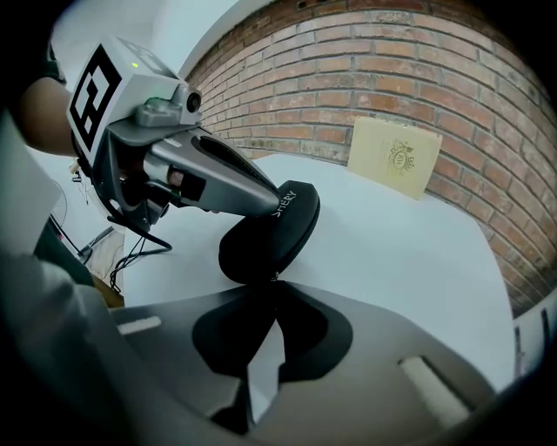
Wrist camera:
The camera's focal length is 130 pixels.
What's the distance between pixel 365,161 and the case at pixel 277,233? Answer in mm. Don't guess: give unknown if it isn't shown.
about 362 millimeters
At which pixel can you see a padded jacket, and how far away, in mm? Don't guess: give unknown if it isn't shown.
unknown
